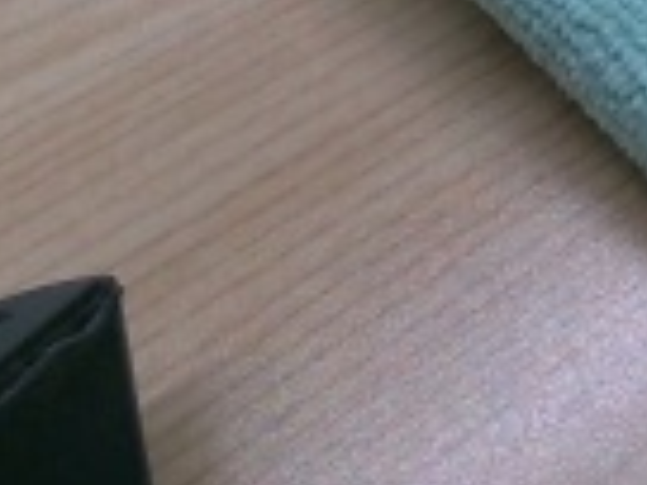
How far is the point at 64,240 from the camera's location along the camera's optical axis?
0.116 metres

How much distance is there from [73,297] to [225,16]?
53 mm

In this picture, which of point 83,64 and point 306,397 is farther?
point 83,64

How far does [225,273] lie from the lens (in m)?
0.111

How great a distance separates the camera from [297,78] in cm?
12.1

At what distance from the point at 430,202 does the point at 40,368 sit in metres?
0.047

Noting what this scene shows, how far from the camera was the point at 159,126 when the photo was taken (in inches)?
4.76

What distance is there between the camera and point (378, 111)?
117 millimetres

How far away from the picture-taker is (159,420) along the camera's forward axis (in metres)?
0.104

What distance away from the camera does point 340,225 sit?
0.364 feet

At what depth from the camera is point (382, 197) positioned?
112 millimetres

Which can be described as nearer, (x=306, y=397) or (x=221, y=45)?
(x=306, y=397)

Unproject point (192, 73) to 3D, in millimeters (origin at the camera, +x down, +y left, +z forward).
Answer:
(-19, 14, 124)

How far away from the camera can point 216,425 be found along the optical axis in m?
0.103

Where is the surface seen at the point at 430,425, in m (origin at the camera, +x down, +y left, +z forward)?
(0.018, -0.010, 0.099)

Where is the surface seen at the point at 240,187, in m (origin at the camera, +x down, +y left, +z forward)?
(-0.006, 0.008, 0.115)

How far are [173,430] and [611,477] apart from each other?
4.2 cm

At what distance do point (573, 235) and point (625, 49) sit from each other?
20 mm

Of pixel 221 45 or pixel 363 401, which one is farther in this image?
pixel 221 45

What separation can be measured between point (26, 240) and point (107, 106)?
18 mm

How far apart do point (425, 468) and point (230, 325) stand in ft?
0.082
